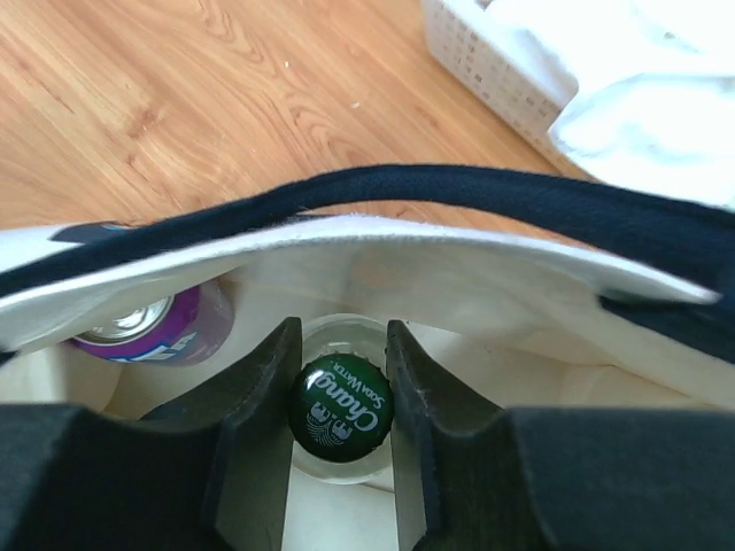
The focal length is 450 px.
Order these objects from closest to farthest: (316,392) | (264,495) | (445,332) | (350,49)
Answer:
(264,495)
(316,392)
(445,332)
(350,49)

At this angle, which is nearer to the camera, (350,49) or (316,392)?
(316,392)

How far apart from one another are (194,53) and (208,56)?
11 mm

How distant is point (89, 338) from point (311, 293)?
144mm

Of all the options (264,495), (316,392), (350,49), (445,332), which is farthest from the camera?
(350,49)

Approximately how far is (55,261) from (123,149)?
9.14 inches

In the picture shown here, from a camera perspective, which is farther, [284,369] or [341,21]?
[341,21]

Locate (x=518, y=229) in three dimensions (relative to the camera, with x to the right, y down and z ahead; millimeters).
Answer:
(116, -33, 335)

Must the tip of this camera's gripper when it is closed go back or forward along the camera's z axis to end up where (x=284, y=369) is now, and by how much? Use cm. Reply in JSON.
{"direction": "back", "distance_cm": 3.4}

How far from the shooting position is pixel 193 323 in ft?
0.73

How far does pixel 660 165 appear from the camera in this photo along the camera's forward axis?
0.734 feet

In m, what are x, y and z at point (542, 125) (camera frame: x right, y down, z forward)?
(0.119, -0.098, 0.296)

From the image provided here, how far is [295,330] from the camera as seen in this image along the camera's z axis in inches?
5.48

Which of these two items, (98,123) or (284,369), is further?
(98,123)

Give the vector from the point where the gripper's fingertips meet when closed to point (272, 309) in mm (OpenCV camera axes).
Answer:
(-57, 6, 160)

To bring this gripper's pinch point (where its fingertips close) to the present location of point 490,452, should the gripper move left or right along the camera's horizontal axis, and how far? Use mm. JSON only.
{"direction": "right", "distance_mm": 19}

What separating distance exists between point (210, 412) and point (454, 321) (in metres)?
0.24

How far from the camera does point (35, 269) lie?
13.0cm

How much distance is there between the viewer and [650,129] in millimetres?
219

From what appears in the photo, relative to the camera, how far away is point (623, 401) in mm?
258

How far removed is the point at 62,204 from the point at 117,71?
11.2cm

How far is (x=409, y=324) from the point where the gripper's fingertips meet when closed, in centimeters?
16.8

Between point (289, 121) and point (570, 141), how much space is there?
203mm

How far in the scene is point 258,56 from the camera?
1.151 ft

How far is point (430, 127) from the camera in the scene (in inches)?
13.67

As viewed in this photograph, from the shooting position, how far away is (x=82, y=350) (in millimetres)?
205

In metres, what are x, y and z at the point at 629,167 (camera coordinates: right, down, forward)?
(0.138, -0.055, 0.230)
